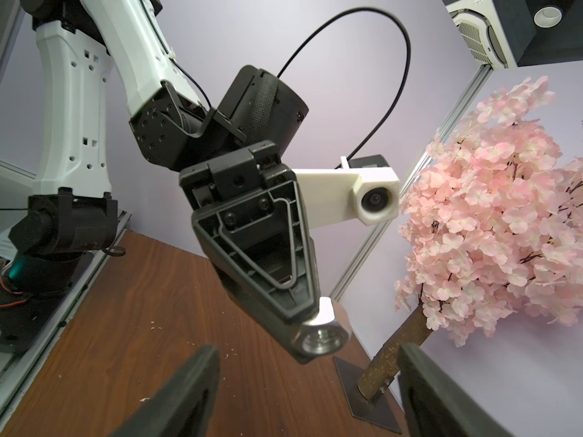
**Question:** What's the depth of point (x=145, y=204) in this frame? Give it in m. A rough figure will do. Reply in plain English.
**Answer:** Measured from the camera, point (x=145, y=204) is 0.70 meters away.

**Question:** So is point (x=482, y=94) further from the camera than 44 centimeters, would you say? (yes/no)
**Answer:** yes

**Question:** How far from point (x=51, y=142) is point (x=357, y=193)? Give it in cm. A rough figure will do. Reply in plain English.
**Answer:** The distance of point (x=357, y=193) from point (x=51, y=142) is about 40 centimeters.

